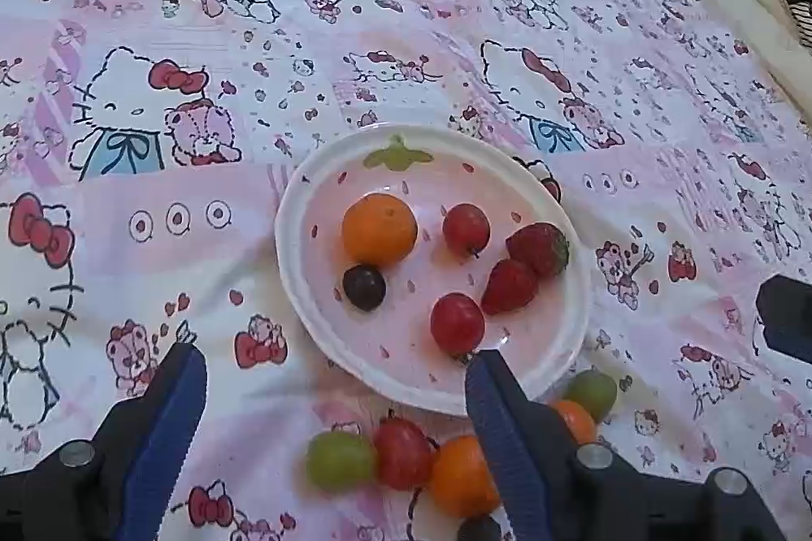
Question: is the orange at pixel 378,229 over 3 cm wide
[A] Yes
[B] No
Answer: A

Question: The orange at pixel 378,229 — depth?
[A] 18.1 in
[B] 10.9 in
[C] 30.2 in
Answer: B

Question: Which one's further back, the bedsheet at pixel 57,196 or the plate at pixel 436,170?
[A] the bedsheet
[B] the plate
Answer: B

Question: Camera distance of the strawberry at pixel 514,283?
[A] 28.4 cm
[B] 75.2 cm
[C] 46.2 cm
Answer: A

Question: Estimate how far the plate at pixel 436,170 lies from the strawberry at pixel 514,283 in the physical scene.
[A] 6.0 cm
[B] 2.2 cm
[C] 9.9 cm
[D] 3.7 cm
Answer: C

